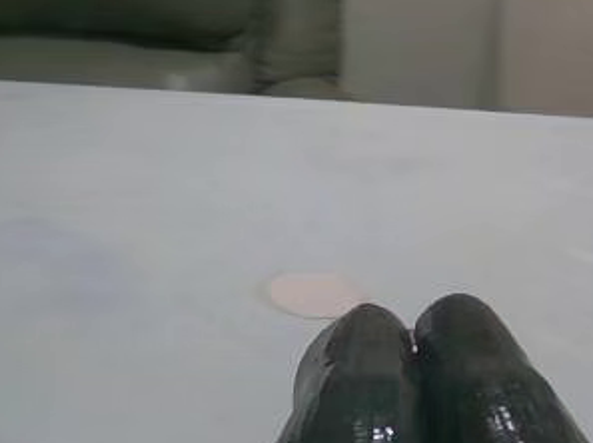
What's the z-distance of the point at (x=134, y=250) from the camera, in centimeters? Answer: 39.0 cm
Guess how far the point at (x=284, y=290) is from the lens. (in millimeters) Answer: 359 mm
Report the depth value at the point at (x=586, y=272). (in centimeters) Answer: 40.8 cm
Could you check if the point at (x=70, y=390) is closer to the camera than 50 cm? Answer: Yep
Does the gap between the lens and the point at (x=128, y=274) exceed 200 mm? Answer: Yep
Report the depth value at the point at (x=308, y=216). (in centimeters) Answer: 44.9 cm
